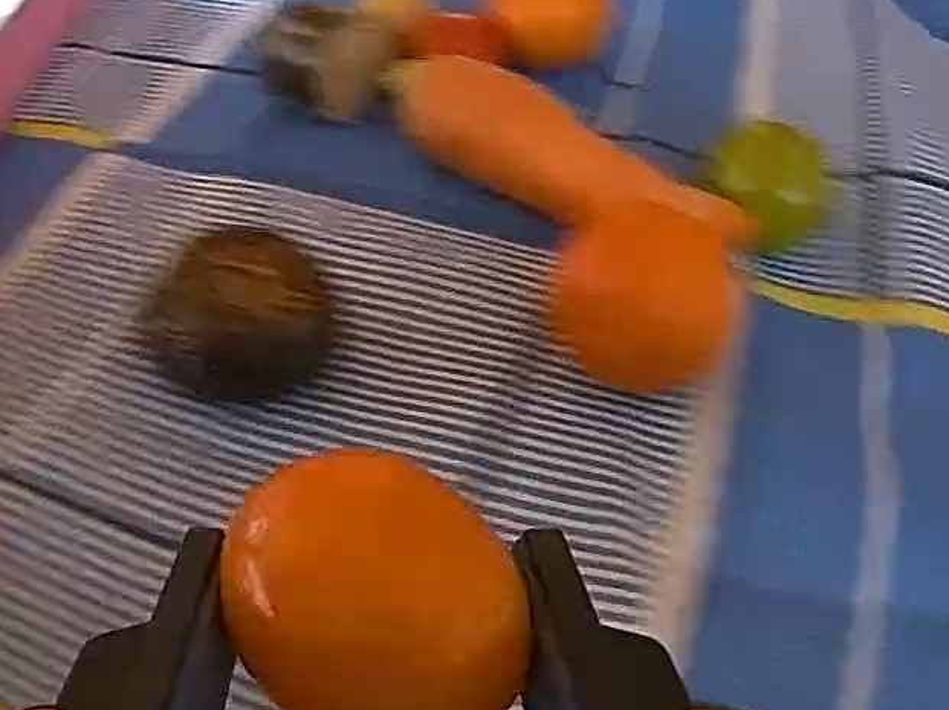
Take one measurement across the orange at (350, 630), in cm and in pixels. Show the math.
True span ≈ 3.2 cm
Edge pixels: (276, 707), (471, 506)
Span in the image = √((471 - 276)² + (707 - 506)²) = 280 px
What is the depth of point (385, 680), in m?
0.094
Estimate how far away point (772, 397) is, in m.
0.189
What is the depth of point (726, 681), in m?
0.144
